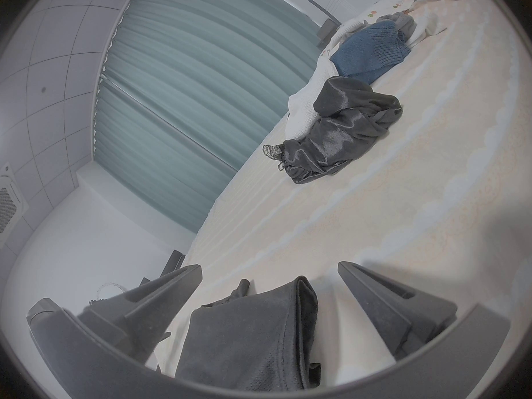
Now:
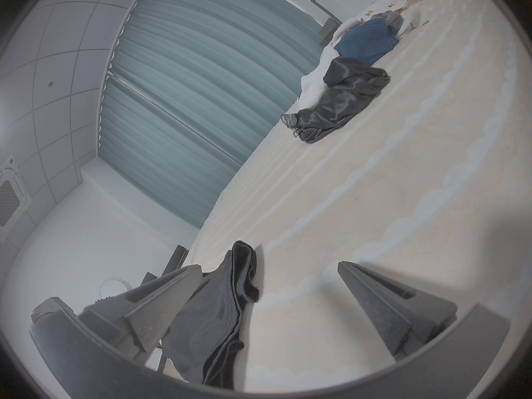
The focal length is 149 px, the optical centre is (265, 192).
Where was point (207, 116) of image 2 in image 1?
[201, 122]
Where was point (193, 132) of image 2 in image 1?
[187, 138]
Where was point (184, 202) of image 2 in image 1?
[180, 207]
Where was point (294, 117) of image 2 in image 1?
[279, 148]
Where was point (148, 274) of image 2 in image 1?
[144, 279]
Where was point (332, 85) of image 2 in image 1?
[324, 116]
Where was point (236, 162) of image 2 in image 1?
[231, 168]
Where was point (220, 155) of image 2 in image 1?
[215, 162]
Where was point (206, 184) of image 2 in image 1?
[202, 190]
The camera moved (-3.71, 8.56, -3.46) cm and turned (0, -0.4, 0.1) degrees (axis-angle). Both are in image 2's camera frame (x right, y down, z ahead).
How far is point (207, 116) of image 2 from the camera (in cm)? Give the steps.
Match in image 1: (201, 122)
Lens distortion: too large to triangulate
Depth ≈ 149.3 cm
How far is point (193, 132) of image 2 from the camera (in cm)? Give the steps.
Match in image 1: (187, 138)
Lens distortion: too large to triangulate
Depth ≈ 160.3 cm
